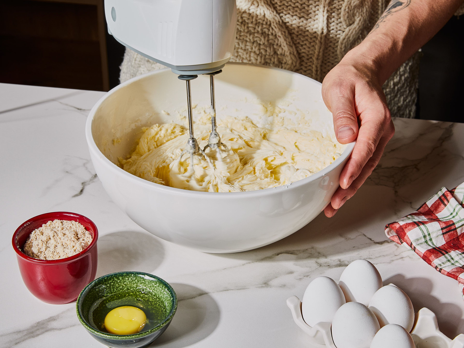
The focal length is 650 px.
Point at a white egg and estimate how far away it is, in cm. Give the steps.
Position in the image: (321, 300)
Opposite edges: (308, 324), (332, 279)
Size in pixels = sqrt((332 - 308)^2 + (324 - 279)^2) = 51 px
Real size: about 5.2 cm
Depth = focal length * real size / size in pixels = 650 * 5.2 / 51 = 66.3 cm
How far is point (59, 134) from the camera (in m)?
1.025
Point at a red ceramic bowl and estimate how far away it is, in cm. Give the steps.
Position in the image: (60, 270)
Opposite edges: (46, 213), (65, 302)
Size in pixels = sqrt((65 - 46)^2 + (302 - 213)^2) = 91 px
Real size: about 9.8 cm
Depth = focal length * real size / size in pixels = 650 * 9.8 / 91 = 70.0 cm
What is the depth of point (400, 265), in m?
0.776
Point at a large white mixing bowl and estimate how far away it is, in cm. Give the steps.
Position in the image: (209, 208)
Opposite edges: (87, 139), (338, 176)
Size in pixels = sqrt((338 - 87)^2 + (176 - 139)^2) = 254 px
Real size: about 28.6 cm
Depth = focal length * real size / size in pixels = 650 * 28.6 / 254 = 73.2 cm
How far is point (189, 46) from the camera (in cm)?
70.1
